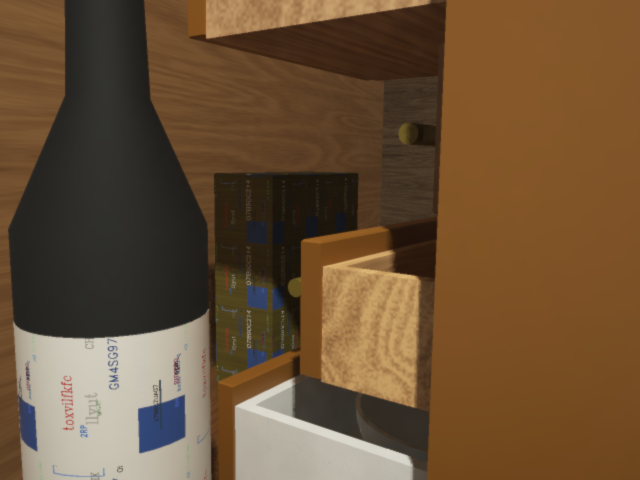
Please determine how far apart the spot at pixel column 298, row 375 and the spot at pixel column 502, row 356 are. Measure in centimetres. Return JSON.
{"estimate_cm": 19}
At what distance from the camera does the spot at pixel column 53, row 207 appear in centimetres? Return JSON.
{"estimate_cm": 20}
Does the spot at pixel column 502, row 356 appear closer to the camera than the spot at pixel column 404, row 477 in this picture? Return JSON.
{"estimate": true}
